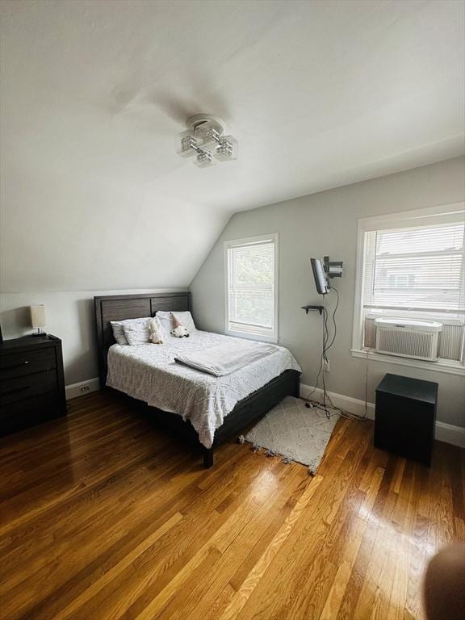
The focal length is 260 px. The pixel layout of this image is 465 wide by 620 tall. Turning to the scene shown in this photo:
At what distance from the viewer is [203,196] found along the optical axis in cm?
289

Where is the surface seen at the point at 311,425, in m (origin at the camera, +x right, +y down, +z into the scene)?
(0.79, 1.16, 2.56)

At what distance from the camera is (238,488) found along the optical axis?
1830 mm

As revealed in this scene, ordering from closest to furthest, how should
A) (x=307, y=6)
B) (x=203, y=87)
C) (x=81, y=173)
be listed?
1. (x=307, y=6)
2. (x=203, y=87)
3. (x=81, y=173)

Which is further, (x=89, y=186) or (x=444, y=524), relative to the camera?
(x=89, y=186)

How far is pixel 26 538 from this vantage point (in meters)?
1.48

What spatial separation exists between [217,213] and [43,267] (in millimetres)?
2140

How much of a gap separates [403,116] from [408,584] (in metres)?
2.59

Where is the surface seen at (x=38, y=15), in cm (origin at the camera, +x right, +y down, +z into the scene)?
(-72, -109, 95)

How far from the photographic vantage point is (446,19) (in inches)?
40.2

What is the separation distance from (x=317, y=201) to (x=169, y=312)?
259 cm

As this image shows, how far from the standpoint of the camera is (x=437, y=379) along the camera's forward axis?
2328 millimetres

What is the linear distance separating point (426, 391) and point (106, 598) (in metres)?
2.50

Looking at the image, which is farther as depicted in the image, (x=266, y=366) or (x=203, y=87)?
(x=266, y=366)

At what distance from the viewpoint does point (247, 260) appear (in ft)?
12.1

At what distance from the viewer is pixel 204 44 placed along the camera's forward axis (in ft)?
3.60

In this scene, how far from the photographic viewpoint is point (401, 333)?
2418 mm

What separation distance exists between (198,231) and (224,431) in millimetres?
2568

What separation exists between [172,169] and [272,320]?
83.5 inches

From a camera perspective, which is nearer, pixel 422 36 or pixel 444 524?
pixel 422 36

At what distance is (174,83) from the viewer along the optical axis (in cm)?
129

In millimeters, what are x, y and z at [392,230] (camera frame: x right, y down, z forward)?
(1558, -773, 2488)

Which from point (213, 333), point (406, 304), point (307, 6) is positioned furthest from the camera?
point (213, 333)
